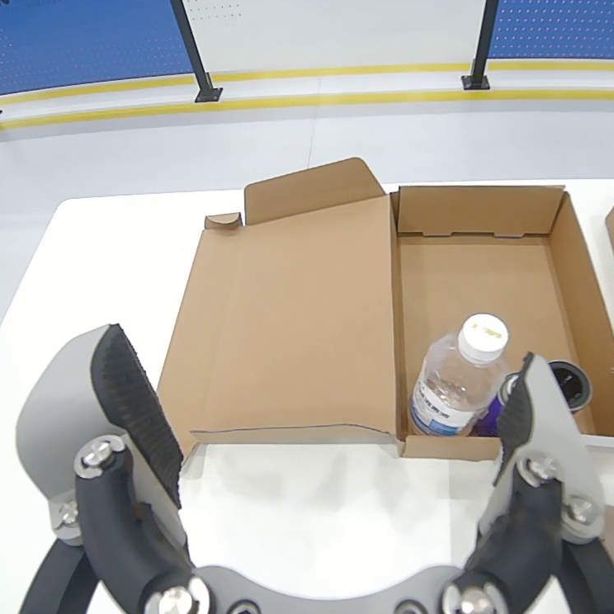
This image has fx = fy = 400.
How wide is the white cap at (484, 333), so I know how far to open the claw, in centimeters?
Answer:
About 3.0 centimeters, judging by the image.
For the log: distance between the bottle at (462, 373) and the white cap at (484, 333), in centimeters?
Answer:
3.8 centimeters
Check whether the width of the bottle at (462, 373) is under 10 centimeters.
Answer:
Yes.
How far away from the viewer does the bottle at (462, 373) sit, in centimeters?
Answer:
Around 28.8 centimeters.
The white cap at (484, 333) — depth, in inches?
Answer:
Looks like 10.3 inches.
